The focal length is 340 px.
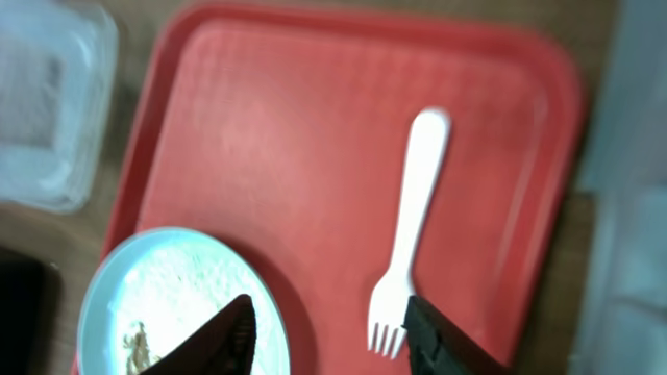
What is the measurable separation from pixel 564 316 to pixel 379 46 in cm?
20.2

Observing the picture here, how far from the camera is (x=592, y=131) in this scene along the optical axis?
19.2 cm

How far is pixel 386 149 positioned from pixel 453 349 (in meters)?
0.174

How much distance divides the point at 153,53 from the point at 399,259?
0.273 metres

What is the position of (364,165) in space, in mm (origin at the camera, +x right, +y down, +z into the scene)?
(23, -15, 231)

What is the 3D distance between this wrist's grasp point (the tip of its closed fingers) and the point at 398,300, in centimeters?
13.5

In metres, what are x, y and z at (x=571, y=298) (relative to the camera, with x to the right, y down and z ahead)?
(0.137, 0.064, 0.190)

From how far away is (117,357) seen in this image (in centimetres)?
27.5

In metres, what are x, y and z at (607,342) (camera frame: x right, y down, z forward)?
(0.124, 0.070, 0.150)

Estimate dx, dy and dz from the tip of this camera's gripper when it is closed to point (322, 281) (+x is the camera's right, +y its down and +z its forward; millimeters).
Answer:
(-5, 31, 139)

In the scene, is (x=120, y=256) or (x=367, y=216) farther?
(x=120, y=256)

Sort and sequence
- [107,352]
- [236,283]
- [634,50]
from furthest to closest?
1. [107,352]
2. [236,283]
3. [634,50]

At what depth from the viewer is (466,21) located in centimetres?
21.8

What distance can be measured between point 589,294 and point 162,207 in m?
0.293

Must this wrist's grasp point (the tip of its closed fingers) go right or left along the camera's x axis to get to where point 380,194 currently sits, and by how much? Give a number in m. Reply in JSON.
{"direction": "right", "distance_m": 0.034}

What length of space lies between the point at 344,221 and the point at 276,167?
0.065m

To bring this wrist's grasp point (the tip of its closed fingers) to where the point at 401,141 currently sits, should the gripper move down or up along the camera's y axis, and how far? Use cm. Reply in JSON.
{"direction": "up", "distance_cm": 6.5}

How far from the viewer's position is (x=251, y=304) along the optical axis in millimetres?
90

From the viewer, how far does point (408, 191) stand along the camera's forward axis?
21.9 cm

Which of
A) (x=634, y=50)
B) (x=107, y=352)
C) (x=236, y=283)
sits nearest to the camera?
(x=634, y=50)

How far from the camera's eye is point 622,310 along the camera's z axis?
0.145m

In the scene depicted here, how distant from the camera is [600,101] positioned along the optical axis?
0.192m

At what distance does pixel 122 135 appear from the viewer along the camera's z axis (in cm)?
30.1

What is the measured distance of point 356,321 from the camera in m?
0.225

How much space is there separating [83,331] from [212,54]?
24.9 cm

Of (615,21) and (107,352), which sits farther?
(107,352)

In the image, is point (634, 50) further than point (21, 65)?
No
